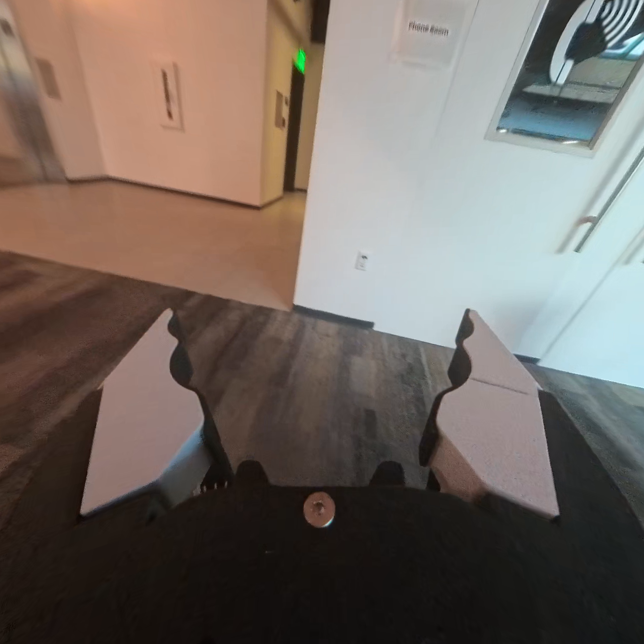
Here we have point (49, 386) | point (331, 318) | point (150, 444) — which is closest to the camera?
point (150, 444)

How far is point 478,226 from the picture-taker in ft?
4.75

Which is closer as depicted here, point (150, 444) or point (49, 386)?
point (150, 444)

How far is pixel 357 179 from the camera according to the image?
1.42 metres

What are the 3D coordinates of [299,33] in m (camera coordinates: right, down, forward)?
(-0.365, -4.589, 4.291)

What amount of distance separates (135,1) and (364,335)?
480.5cm

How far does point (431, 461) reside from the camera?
0.235ft

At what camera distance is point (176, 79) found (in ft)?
11.55

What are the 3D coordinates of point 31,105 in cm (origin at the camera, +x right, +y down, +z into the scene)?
(-348.3, -258.7, 323.4)

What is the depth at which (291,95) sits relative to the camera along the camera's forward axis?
471.6 centimetres

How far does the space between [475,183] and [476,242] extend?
30.1 centimetres

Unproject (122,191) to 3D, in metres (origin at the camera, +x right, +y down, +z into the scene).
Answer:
(-2.891, -1.886, 3.911)

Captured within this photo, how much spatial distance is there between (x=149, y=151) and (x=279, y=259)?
3.18m

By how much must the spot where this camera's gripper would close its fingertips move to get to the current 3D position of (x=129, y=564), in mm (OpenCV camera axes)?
(-31, 53, -109)

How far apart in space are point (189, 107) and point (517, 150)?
4.20 m

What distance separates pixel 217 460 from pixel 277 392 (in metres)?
1.25

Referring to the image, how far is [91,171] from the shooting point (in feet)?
13.29

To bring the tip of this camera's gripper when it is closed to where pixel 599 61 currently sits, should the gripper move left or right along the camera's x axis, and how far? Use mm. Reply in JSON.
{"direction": "right", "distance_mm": 1104}

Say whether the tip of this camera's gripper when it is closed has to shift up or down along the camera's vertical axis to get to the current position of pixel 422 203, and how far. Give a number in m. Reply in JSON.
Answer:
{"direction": "up", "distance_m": 0.613}

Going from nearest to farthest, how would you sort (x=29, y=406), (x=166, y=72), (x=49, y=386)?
(x=29, y=406) → (x=49, y=386) → (x=166, y=72)

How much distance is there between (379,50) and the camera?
115.4cm

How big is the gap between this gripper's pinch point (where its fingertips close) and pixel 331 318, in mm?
1754

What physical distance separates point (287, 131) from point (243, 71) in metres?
1.68

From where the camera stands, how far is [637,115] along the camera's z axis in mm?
1134

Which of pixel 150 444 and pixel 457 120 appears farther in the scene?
pixel 457 120

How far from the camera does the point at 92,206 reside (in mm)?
3136

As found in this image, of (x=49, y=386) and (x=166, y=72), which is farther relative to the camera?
(x=166, y=72)
